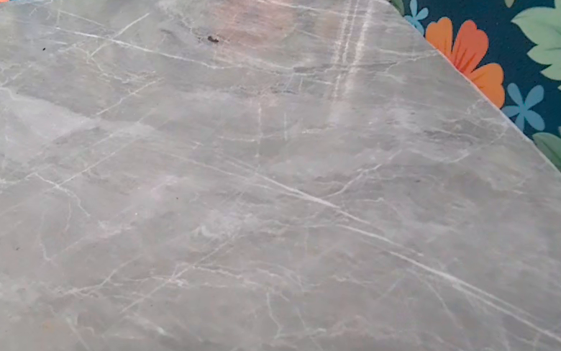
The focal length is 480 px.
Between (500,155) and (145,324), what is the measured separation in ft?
0.668

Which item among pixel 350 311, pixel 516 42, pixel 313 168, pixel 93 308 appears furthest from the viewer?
pixel 516 42

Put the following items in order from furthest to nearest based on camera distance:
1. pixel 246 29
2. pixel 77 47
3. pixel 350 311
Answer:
1. pixel 246 29
2. pixel 77 47
3. pixel 350 311

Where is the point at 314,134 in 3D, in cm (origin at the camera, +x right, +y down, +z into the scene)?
(1.6, -2.1, 28.9)

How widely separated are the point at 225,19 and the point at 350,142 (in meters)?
0.142

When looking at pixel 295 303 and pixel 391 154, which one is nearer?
pixel 295 303

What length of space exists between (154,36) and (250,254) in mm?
188

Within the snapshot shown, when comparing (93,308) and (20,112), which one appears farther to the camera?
(20,112)

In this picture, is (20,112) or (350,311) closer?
(350,311)

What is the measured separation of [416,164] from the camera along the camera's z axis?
0.281 m

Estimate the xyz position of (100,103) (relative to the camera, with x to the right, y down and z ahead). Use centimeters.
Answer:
(-11.0, -4.2, 28.6)

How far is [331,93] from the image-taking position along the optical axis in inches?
12.45

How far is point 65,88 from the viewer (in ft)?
0.958

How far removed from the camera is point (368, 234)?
24.3 centimetres

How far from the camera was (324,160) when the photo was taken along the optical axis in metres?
0.275

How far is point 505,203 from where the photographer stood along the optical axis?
0.885ft

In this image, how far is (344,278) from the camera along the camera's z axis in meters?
0.223

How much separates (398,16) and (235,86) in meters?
0.139

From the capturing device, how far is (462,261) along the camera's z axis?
0.787 ft

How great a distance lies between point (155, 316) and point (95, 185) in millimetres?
81

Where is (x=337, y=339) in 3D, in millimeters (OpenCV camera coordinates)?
(21, 62, 202)

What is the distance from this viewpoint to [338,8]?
387 mm

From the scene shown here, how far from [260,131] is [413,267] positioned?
4.15 inches
